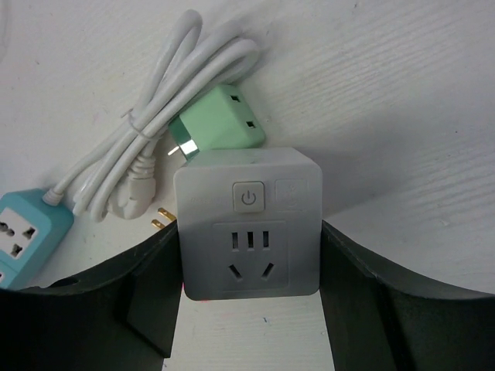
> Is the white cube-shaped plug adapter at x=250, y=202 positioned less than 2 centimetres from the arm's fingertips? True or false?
False
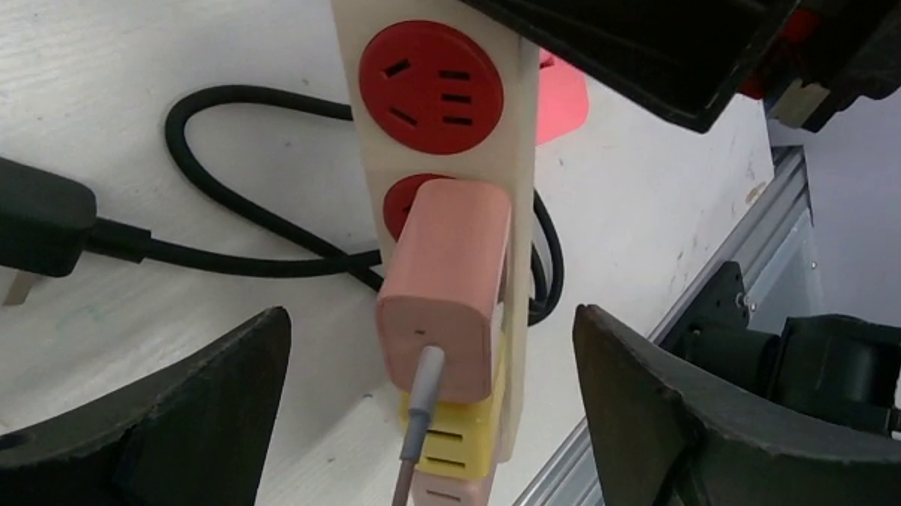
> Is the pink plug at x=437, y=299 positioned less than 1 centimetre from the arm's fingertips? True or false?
False
